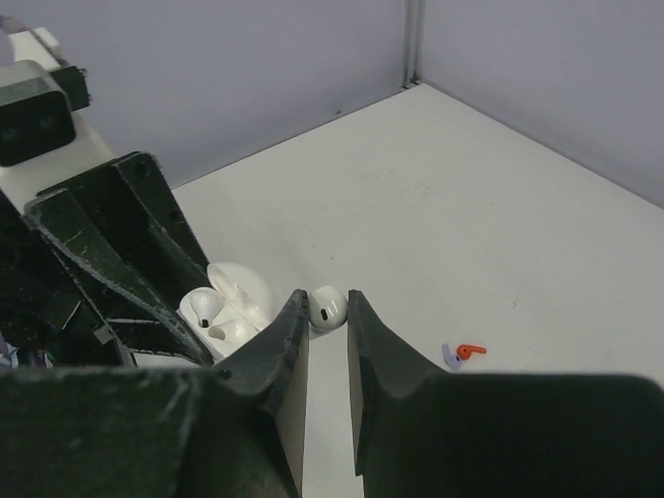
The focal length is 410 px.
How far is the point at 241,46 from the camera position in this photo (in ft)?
2.244

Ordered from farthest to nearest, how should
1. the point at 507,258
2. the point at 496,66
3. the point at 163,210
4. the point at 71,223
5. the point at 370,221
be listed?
the point at 496,66
the point at 370,221
the point at 507,258
the point at 163,210
the point at 71,223

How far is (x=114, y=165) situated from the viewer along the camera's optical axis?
22.4 centimetres

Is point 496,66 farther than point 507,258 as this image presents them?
Yes

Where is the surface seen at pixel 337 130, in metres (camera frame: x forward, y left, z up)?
(0.763, -0.008, 0.230)

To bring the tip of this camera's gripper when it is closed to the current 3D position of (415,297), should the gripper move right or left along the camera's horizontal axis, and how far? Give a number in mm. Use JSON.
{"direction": "right", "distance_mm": 103}

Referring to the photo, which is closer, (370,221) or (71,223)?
(71,223)

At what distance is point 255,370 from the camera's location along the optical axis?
0.077m

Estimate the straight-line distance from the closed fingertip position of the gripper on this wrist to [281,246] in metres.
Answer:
0.434

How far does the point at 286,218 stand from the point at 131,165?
38.9 centimetres

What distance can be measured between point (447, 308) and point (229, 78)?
1.774 feet

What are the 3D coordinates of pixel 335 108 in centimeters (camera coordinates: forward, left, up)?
(87.6, -0.4, 31.2)

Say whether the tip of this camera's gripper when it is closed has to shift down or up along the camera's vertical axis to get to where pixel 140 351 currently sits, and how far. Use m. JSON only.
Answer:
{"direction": "down", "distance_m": 0.041}

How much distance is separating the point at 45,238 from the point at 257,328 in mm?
126

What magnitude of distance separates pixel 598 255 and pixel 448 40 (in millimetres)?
507

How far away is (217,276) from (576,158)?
2.188 feet

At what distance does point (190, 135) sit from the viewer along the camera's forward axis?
0.735 m

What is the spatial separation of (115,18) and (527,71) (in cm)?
64.3

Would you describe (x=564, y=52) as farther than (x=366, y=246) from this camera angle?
Yes

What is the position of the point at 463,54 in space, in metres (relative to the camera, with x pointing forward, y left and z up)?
(0.768, -0.249, 0.379)

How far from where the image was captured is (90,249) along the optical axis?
0.209m

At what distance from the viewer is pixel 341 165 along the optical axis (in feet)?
2.259

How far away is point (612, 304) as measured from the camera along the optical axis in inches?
18.65

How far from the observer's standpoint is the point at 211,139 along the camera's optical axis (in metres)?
0.763

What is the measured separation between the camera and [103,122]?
25.22 inches

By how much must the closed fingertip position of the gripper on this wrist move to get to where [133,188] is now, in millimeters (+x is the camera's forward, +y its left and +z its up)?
(76, 111, 53)

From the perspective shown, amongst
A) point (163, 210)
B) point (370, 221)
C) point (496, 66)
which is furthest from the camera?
point (496, 66)
